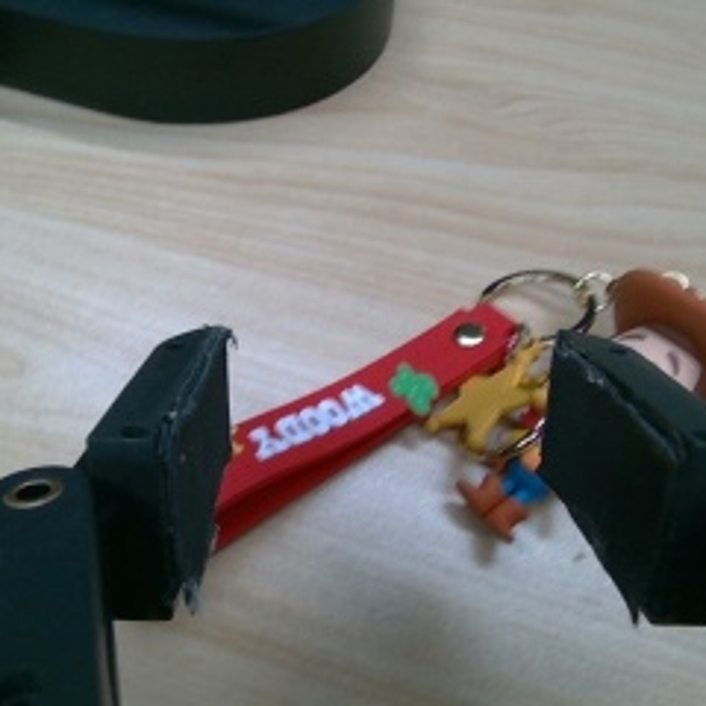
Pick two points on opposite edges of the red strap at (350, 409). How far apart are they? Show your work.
True size ≈ 1.7 cm
Opposite edges: (334, 384), (374, 445)
Apparent size = sqrt((374 - 334)^2 + (445 - 384)^2) = 73 px
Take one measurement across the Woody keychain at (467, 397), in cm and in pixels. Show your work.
True size ≈ 4.8 cm
Opposite edges: (430, 330), (528, 510)
Apparent size = sqrt((528 - 430)^2 + (510 - 330)^2) = 205 px
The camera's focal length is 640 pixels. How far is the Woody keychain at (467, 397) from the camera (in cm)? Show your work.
Depth = focal length * true size / apparent size = 640 * 4.8 / 205 = 15.0 cm
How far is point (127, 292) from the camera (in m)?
0.17
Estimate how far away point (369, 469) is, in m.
0.14
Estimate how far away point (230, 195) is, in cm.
19.1
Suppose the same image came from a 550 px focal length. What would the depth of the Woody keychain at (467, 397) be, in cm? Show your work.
Depth = focal length * true size / apparent size = 550 * 4.8 / 205 = 12.9 cm
